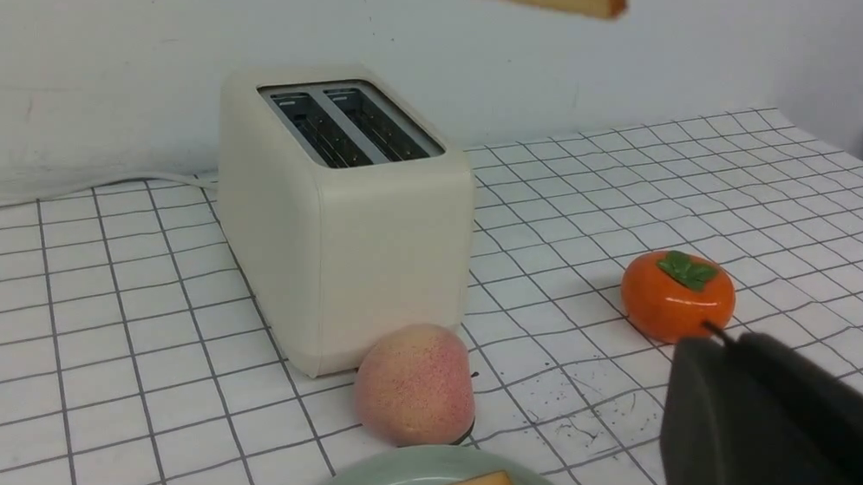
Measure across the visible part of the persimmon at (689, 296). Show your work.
True span ≈ 8.6 cm
Edges: (622, 296), (735, 296)
Span in the image = 735 - 622 = 113 px
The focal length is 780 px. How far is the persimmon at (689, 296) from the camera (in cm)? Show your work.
Distance = focal length · true span / span in the image = 780 · 8.6 / 113 = 59.4 cm
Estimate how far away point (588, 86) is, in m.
0.968
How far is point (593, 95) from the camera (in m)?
0.981
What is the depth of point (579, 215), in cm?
80.8
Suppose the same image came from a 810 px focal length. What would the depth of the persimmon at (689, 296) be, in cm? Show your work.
Distance = focal length · true span / span in the image = 810 · 8.6 / 113 = 61.6 cm
